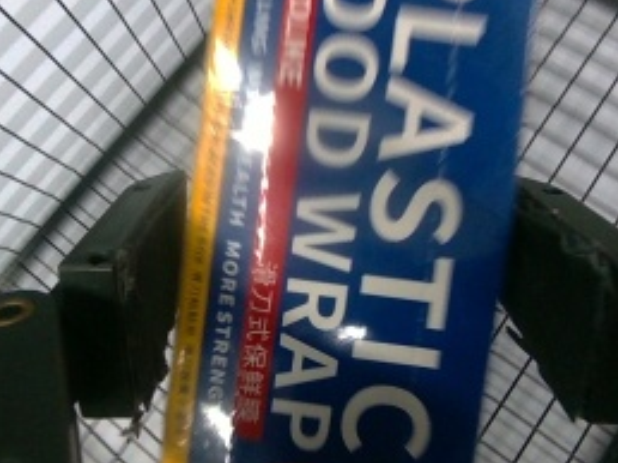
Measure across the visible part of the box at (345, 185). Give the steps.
Real span: about 4.6 cm
Endpoints: (195, 169), (512, 204)
Span in pixels = sqrt((512 - 195)^2 + (204 - 169)^2) = 319 px
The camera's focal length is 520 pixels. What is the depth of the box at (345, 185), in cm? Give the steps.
Depth = focal length * real span / span in pixels = 520 * 4.6 / 319 = 7.5 cm
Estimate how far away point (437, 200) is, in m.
0.081
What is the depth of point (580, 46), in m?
0.198
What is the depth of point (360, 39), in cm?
8.2
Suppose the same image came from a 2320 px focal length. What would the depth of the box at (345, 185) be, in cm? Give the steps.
Depth = focal length * real span / span in pixels = 2320 * 4.6 / 319 = 33.5 cm
